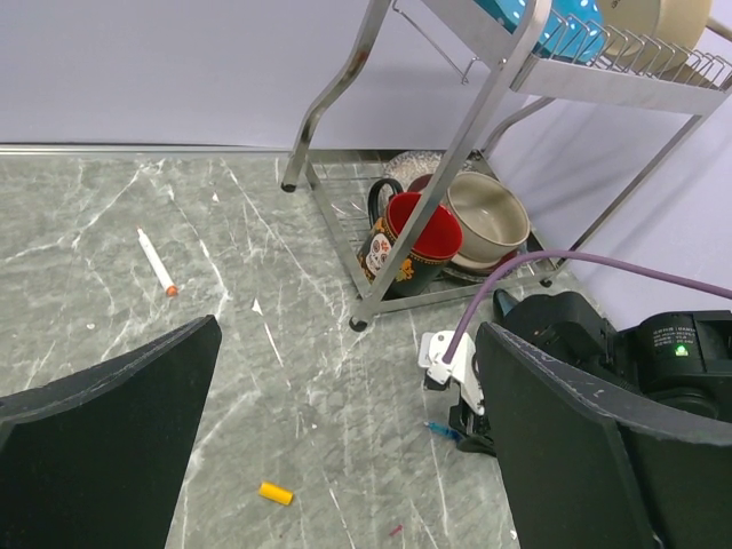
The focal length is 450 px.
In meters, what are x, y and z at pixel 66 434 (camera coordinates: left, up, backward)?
(0.050, -0.027, -0.075)

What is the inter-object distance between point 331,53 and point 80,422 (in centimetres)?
70.6

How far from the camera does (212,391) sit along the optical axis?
0.465 m

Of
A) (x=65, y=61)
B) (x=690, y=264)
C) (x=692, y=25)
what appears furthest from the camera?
(x=690, y=264)

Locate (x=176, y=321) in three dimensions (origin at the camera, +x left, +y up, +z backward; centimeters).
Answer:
(21.1, -5.0, -50.1)

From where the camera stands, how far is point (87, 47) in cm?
53.5

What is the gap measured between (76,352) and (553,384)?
1.581 feet

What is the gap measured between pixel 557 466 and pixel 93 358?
18.71 inches

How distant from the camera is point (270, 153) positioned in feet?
2.471

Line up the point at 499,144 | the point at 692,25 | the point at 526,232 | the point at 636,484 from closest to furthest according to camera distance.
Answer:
the point at 636,484 → the point at 692,25 → the point at 526,232 → the point at 499,144

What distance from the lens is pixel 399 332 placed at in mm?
602

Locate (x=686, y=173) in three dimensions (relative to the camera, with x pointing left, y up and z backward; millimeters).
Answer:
(-513, 166, -704)

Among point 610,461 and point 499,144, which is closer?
point 610,461

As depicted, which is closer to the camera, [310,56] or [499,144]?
[310,56]

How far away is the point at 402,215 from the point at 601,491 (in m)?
0.505

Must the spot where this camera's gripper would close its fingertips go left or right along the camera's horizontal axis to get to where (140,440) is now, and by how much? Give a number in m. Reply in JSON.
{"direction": "left", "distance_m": 0.044}

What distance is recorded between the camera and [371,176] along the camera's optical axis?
80.0 centimetres

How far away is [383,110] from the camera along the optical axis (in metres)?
0.815

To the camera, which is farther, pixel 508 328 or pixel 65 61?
pixel 65 61

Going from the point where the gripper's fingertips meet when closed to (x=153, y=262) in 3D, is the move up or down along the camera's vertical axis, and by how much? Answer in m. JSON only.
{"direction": "up", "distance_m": 0.036}

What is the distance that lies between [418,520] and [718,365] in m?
0.306

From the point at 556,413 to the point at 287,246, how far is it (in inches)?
22.40

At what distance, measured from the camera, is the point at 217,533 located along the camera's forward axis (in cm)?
38.8

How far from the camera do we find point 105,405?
0.282 feet

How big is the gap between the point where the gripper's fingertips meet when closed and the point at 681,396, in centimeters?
28.4

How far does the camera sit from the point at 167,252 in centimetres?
55.7

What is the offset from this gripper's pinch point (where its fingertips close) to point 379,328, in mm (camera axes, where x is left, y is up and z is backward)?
(-25, -50, -445)
